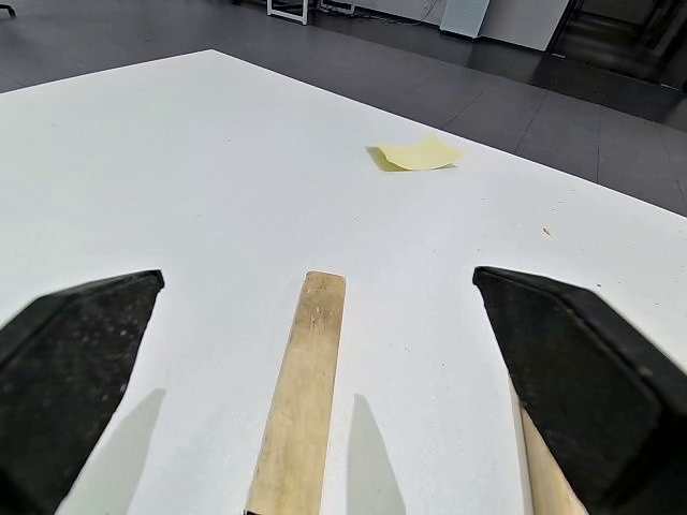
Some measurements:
**Range to point x=421, y=206? Give it in meters.**
0.282 m

**depth from camera for point x=455, y=364
Give it in meters.**
0.171 m

**I need to know which is nearer the camera, point x=246, y=109 or point x=119, y=292.**
Point x=119, y=292

**How far would I have to move to get from point x=455, y=364 to point x=214, y=394 in a straight line? Give it in meters.**
0.120 m

**Tell me the distance from the camera to point x=549, y=386. Give it in meters.**
0.066 m

**How far is it from point x=316, y=186 over to point x=119, y=292? Give it in meters.**
0.223 m

**Give the depth of point x=316, y=186 relative to the camera. Give it in meters.**
0.285 m

